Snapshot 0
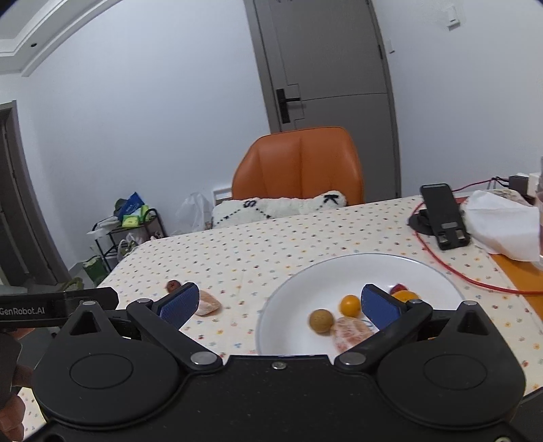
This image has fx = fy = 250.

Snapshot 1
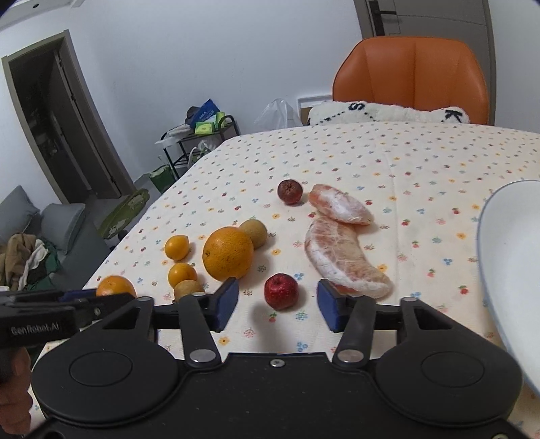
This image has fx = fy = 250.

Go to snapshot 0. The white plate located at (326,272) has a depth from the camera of 30 centimetres.
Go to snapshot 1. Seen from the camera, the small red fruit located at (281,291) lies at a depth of 16 centimetres.
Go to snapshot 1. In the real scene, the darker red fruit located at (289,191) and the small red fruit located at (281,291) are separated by 12 centimetres, point to point.
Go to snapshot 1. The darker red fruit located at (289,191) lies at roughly 25 centimetres from the camera.
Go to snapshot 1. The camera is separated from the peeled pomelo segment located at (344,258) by 17 centimetres.
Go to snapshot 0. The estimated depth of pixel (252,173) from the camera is 90 centimetres.
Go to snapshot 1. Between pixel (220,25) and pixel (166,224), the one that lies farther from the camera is pixel (220,25).
